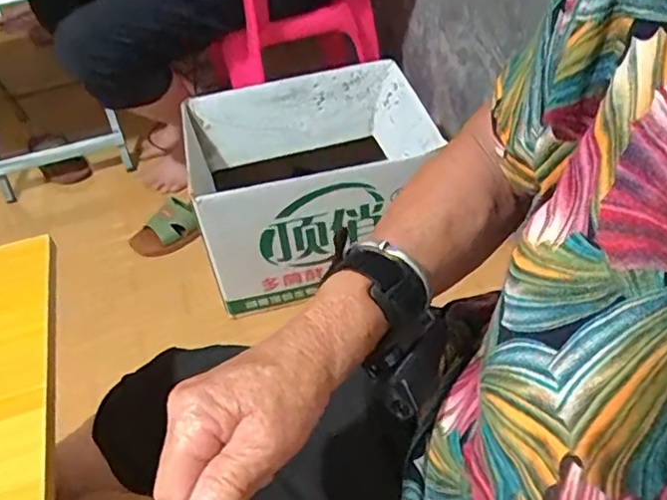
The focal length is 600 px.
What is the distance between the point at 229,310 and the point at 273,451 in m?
0.718

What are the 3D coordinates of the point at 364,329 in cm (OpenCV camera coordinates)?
(1.7, 4.3, 32.1)

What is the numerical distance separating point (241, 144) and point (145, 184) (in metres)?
0.312

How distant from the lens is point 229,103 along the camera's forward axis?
0.991 meters

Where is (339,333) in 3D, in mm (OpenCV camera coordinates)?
(3, 44, 314)

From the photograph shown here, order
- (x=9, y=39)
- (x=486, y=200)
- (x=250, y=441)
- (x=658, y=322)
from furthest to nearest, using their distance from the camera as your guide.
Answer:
(x=9, y=39), (x=486, y=200), (x=250, y=441), (x=658, y=322)

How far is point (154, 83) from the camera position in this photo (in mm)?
1041

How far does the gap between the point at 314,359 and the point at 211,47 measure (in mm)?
1030

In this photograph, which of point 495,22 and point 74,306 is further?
point 74,306

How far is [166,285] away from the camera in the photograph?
1.039m

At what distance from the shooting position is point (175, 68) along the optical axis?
1113mm

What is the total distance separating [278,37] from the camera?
1050 millimetres

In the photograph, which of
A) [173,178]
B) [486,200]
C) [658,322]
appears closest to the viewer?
[658,322]

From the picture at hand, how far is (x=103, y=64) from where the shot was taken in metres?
0.866

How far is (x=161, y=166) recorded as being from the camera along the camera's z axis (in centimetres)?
126.1

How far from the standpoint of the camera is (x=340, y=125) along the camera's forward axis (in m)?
1.058

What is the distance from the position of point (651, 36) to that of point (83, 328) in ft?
3.100

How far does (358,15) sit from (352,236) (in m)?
0.455

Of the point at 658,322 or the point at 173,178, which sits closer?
the point at 658,322

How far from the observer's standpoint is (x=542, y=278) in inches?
10.70

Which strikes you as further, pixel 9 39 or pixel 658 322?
pixel 9 39

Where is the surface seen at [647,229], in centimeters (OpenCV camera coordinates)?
(11.6, -0.8, 22.2)

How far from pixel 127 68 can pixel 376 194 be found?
0.437 m
